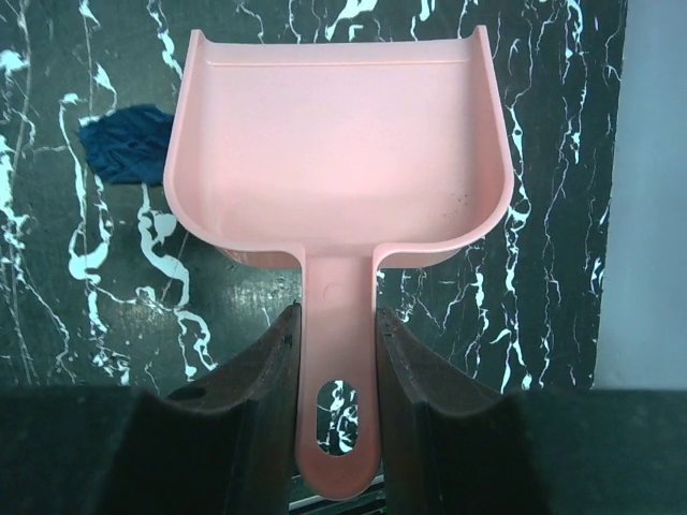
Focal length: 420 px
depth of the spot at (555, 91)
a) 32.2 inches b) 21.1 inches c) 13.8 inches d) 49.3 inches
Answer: c
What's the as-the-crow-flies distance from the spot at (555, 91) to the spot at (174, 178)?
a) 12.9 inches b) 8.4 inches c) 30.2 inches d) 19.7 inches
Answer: a
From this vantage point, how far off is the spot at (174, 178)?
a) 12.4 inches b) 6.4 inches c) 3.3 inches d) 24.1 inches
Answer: b
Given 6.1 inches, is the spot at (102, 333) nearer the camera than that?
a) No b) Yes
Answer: a
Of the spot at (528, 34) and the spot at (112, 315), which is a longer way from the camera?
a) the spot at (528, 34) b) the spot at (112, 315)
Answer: a
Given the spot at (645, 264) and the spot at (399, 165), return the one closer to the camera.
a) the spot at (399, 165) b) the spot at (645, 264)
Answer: a
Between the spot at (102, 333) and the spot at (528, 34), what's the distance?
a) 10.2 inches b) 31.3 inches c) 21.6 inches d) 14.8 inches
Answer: d
